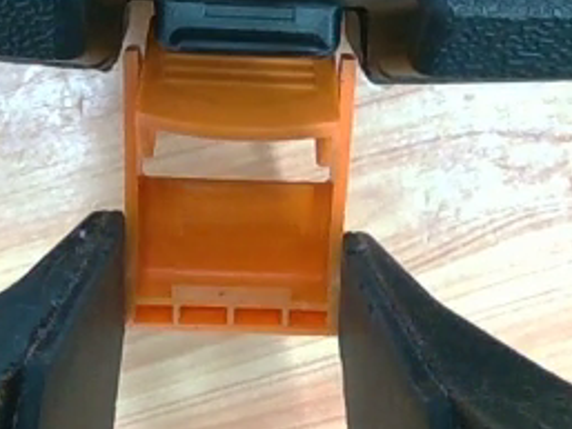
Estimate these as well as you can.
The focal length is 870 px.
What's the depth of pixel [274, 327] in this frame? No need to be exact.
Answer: Approximately 15 cm.
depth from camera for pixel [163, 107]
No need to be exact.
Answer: Approximately 13 cm.
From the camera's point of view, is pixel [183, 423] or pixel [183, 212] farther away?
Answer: Pixel [183, 423].
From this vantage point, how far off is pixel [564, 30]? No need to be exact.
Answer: Approximately 11 cm.
